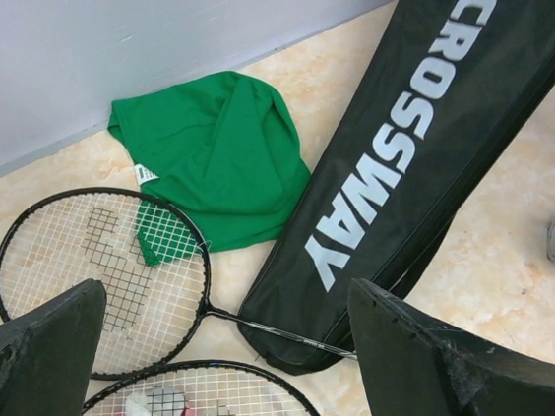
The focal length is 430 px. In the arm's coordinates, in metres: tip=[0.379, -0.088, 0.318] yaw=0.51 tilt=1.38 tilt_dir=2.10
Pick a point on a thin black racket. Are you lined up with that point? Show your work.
Thin black racket: at (201, 415)
Going straight down, the gripper lands at: (249, 406)
Gap right in the image ≈ -0.046 m
Gap up in the image ≈ -0.009 m
Image right, in the arm's axes = (cos(yaw), sin(yaw)) = (cos(0.51), sin(0.51)) = (0.873, 0.488)
Image up, in the arm's axes = (-sin(yaw), cos(yaw)) = (-0.488, 0.873)
Move = gap right × image right + gap up × image up = -0.046 × (0.873, 0.488) + (-0.009) × (-0.488, 0.873) = (-0.036, -0.030) m
Goal = tip + move = (0.379, -0.088) + (-0.036, -0.030) = (0.343, -0.118) m
Distance to move = √((-0.036)² + (-0.030)²) = 0.047 m
Lined up (within 0.02 m)? 0.047 ≥ 0.02, so no
